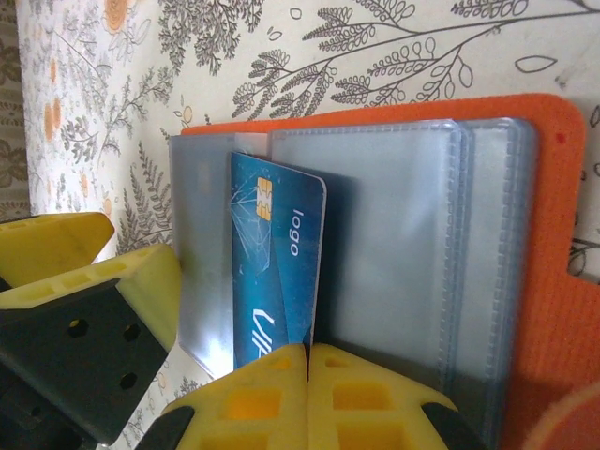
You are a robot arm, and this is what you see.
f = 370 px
**Question:** Which is closer: the card holder near (483, 234), point (217, 336)?
**Answer:** Of the card holder near (483, 234) and point (217, 336), the shallower in depth is the card holder near (483, 234).

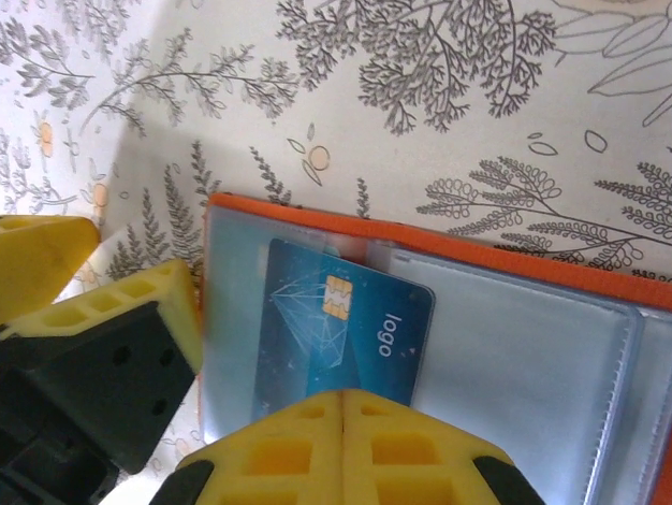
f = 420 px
**Question:** Which is closer: the thin blue card near (334, 327), point (346, 453)?
**Answer:** Of the thin blue card near (334, 327) and point (346, 453), the shallower in depth is point (346, 453).

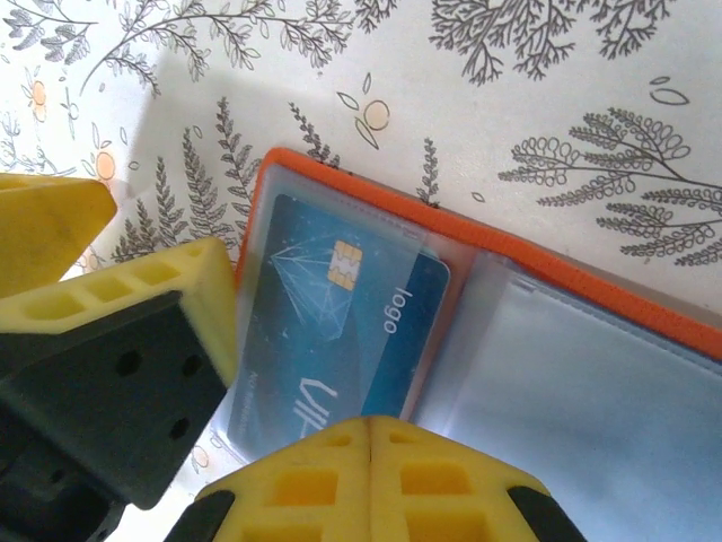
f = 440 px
**Question:** Which is closer: point (276, 464), point (536, 322)?
**Answer:** Of point (276, 464) and point (536, 322), the shallower in depth is point (276, 464).

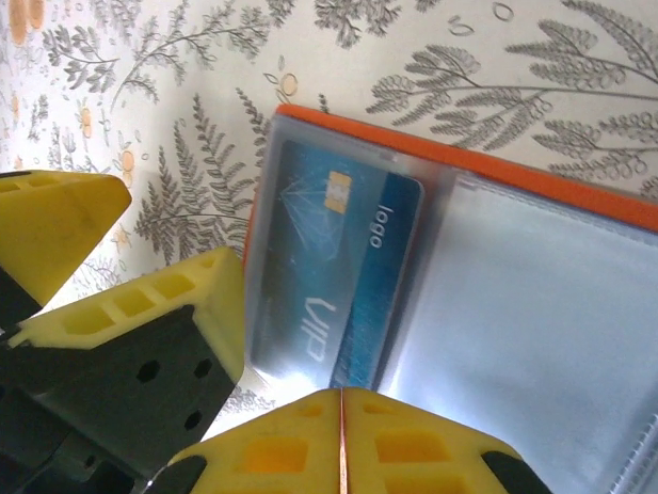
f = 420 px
**Question:** Which is closer: point (92, 212), point (67, 331)?
**Answer:** Of point (92, 212) and point (67, 331), the shallower in depth is point (67, 331).

